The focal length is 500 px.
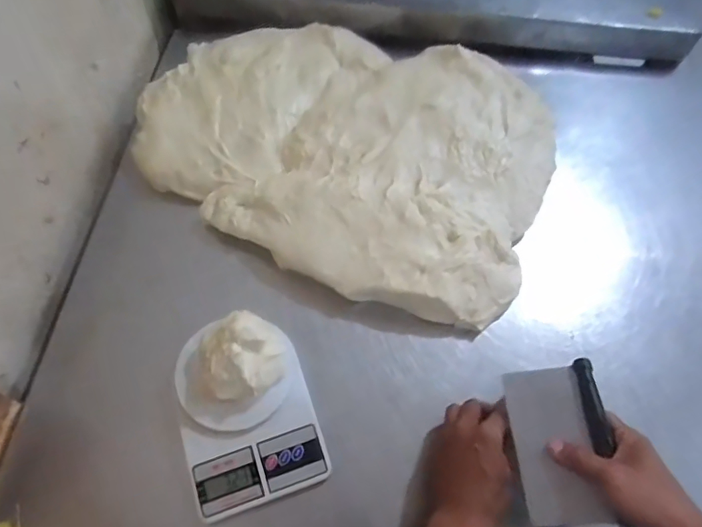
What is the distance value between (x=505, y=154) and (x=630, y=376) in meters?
0.341

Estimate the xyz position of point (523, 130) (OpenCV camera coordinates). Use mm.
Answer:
(264, -202, 763)

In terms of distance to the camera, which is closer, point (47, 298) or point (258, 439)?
point (258, 439)

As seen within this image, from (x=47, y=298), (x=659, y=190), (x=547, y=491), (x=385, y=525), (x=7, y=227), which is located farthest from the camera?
(x=659, y=190)

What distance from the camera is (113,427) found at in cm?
60.7

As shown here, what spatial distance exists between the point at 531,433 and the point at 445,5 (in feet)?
2.359

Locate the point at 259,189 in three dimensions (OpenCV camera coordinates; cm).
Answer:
(-12.6, -10.1, 68.7)

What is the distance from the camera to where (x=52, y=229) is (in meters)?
0.685

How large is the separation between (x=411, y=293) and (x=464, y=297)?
0.067 metres

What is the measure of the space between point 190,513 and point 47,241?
404 mm

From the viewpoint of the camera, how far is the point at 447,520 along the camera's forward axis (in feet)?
1.528

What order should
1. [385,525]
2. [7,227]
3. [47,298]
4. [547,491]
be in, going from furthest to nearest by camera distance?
1. [47,298]
2. [7,227]
3. [385,525]
4. [547,491]

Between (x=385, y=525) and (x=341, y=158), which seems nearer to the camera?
(x=385, y=525)

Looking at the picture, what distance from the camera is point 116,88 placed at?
31.80 inches

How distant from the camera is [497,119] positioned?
0.745 m

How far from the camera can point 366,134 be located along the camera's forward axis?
72.5 cm

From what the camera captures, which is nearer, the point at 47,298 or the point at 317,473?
the point at 317,473

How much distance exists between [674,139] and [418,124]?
488mm

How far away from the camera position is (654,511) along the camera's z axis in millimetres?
421

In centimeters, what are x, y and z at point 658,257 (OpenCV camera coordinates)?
(43.7, -0.9, 70.9)

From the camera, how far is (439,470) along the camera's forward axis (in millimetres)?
522

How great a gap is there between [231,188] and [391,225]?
23.4 centimetres

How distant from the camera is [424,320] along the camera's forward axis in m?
0.679
